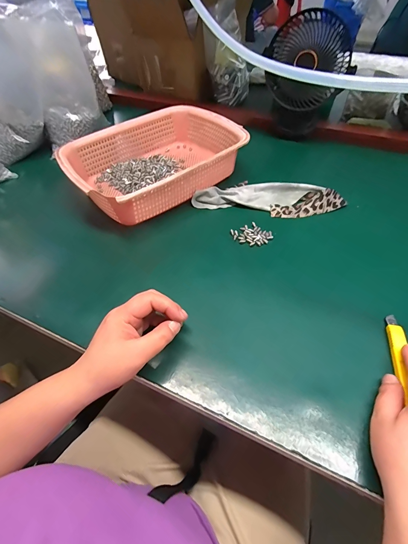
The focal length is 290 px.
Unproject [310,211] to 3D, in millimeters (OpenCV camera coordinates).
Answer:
(176, -101, 483)

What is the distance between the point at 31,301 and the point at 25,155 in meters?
0.336

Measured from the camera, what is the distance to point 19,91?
59.2 centimetres

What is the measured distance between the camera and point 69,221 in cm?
67.9

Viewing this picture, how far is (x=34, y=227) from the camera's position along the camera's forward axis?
25.79 inches

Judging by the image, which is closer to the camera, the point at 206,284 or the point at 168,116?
the point at 206,284

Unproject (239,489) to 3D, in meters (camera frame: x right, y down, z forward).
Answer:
(0.049, 0.301, 0.402)

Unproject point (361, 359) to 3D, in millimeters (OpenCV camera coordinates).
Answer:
(174, 97, 322)

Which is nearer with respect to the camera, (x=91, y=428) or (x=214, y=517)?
(x=214, y=517)

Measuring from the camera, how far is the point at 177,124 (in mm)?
601

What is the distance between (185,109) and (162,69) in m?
0.251

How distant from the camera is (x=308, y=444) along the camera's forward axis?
0.898ft

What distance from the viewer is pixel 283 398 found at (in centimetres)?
30.2

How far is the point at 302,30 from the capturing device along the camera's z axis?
0.521 meters

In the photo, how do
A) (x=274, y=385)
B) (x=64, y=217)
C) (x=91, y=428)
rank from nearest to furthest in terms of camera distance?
(x=274, y=385), (x=91, y=428), (x=64, y=217)

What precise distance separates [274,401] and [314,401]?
0.130ft

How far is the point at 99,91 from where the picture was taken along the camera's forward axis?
0.693m

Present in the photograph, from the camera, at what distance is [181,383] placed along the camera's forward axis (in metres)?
0.311

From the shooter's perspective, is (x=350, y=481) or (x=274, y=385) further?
(x=274, y=385)

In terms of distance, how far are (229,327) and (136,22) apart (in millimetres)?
747

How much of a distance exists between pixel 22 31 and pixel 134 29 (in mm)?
249

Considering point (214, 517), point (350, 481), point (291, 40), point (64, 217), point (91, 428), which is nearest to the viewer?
point (350, 481)

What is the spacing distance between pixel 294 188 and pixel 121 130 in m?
0.340
